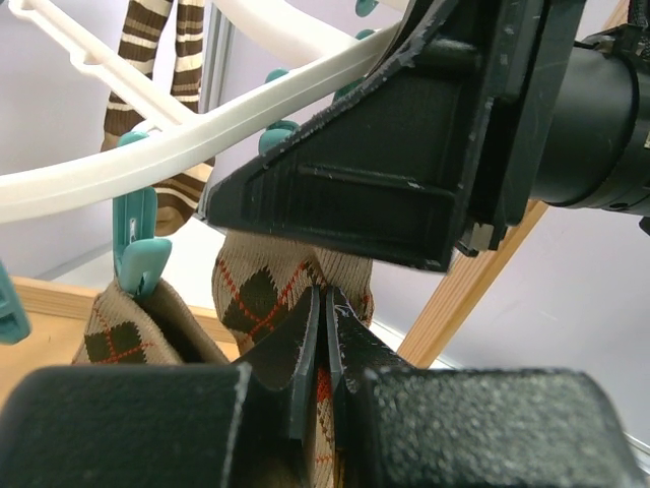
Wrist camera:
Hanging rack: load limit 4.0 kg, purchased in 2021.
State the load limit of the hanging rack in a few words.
4.0 kg
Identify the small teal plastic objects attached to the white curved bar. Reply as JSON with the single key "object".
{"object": "clips"}
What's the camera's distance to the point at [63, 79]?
0.491m.
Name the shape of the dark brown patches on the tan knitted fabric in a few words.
Diamond shapes
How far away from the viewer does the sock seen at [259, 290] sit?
Depth: 0.165m.
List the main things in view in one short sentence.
Patterned socks, a white hanging rack with teal clips, black robot gripper parts and a wooden beam are in view.
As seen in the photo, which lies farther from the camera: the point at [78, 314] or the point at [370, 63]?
The point at [78, 314], I'd say.
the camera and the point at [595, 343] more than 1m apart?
no
